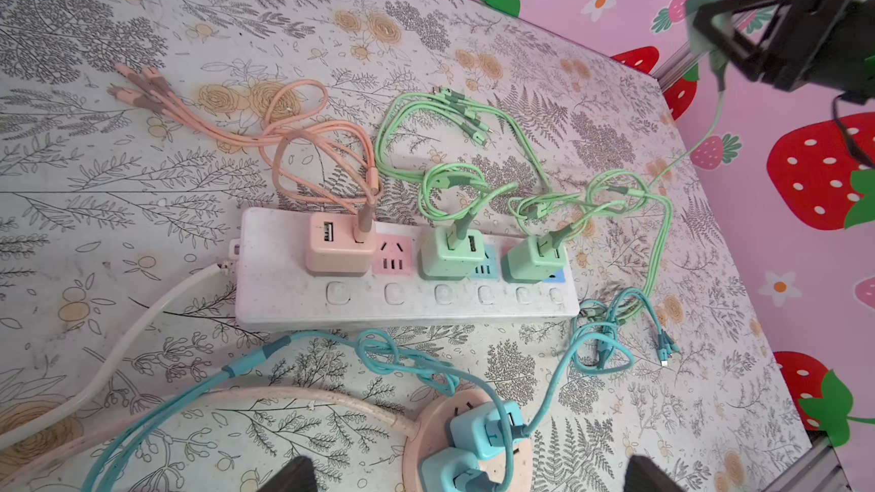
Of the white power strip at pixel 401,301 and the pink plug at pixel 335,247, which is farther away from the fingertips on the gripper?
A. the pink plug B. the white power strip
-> B
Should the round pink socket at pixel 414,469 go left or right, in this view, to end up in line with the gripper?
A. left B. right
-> B
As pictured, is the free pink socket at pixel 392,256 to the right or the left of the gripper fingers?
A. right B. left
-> B
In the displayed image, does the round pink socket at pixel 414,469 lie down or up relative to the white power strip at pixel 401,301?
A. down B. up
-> A
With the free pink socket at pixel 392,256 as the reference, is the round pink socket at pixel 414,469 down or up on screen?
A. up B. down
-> B
